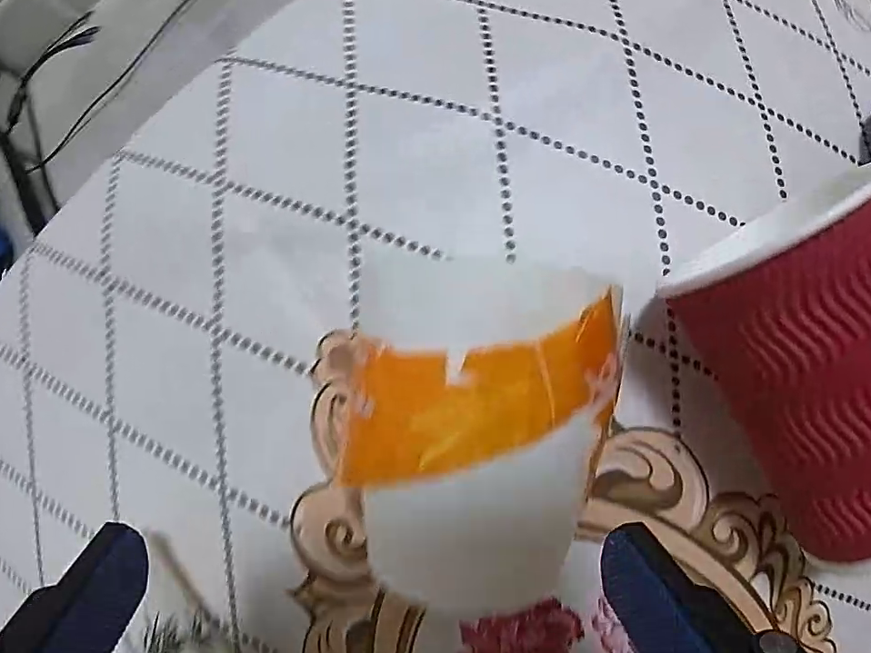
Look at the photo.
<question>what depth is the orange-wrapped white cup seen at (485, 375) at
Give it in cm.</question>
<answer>It's 12.0 cm away.</answer>
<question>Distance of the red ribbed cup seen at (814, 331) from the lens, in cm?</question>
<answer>10.1 cm from the camera.</answer>
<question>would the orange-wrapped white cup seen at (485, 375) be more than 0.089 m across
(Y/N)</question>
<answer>N.</answer>
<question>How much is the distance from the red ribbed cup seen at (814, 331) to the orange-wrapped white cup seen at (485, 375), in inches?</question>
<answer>Straight line: 3.3 in.</answer>
